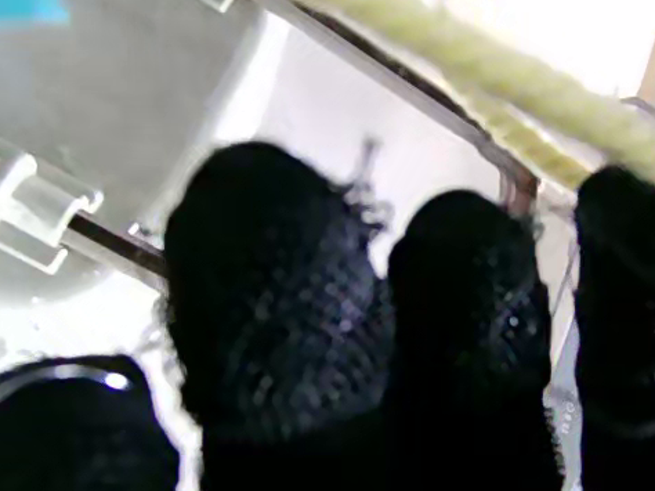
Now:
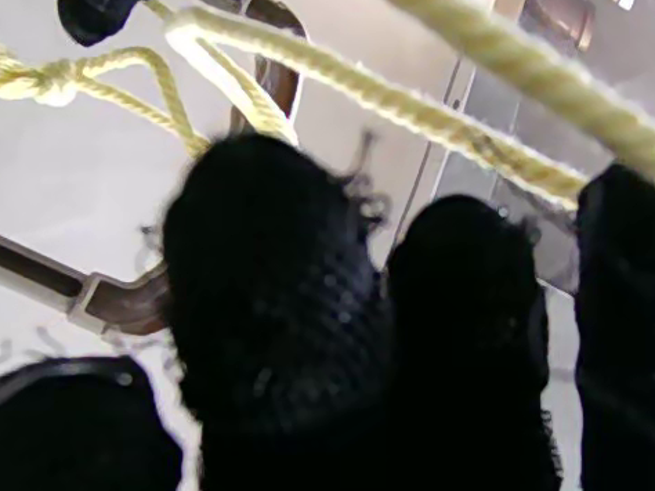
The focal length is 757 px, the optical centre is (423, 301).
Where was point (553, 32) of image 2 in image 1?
out of view
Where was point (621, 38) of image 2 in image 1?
out of view
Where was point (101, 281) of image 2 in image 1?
hidden
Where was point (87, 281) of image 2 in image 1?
hidden
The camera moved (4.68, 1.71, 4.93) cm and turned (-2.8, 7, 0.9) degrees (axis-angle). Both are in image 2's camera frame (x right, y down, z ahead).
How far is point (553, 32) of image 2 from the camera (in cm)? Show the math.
Same point in image 1: out of view, so can't triangulate
Depth ≈ 66.9 cm
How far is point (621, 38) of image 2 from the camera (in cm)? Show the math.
Same point in image 1: out of view, so can't triangulate
Depth ≈ 70.1 cm
